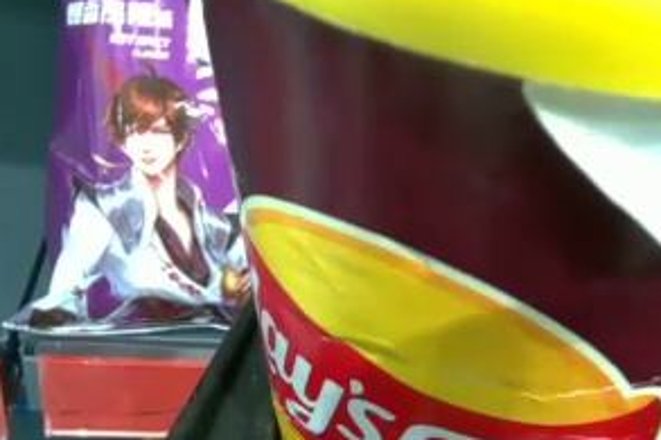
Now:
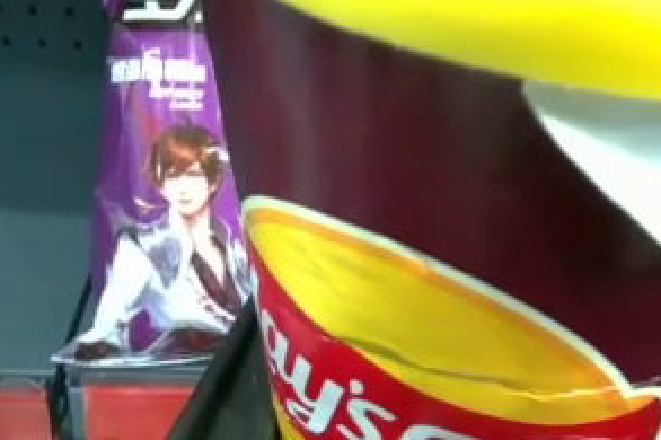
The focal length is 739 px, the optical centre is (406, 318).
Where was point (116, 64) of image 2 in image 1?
[72, 4]
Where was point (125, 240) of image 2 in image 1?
[82, 200]
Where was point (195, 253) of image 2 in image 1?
[159, 218]
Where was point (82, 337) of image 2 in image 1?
[36, 303]
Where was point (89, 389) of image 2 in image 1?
[44, 358]
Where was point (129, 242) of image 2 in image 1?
[87, 203]
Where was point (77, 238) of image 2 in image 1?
[29, 192]
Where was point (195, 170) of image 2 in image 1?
[160, 126]
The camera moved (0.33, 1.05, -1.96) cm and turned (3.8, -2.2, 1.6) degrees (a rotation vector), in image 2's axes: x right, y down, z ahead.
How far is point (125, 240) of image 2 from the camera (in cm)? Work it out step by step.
In image 1: (82, 200)
Lens distortion: small
With the camera's turn undone = (82, 200) rotated by (-3.8, 2.2, -1.6) degrees = (115, 260)
Disparity in y = 260 - 240 = 20 px
Pixels from centre = 260 - 318 = -58 px
Depth = (focal length × move down - pixels from centre × move ahead) / disparity = (739 × 1.05 - (-58) × (-1.96)) / 20 = (775.95 - 113.68) / 20 = 662.27 / 20 = 33.1 cm
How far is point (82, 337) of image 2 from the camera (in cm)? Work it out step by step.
In image 1: (36, 303)
Lens distortion: small
With the camera's turn undone = (36, 303) rotated by (-3.8, 2.2, -1.6) degrees = (71, 362)
Disparity in y = 362 - 337 = 25 px
Pixels from centre = 362 - 318 = 44 px
Depth = (focal length × move down - pixels from centre × move ahead) / disparity = (739 × 1.05 - 44 × (-1.96)) / 25 = (775.95 - (-86.24)) / 25 = 862.19 / 25 = 34.5 cm
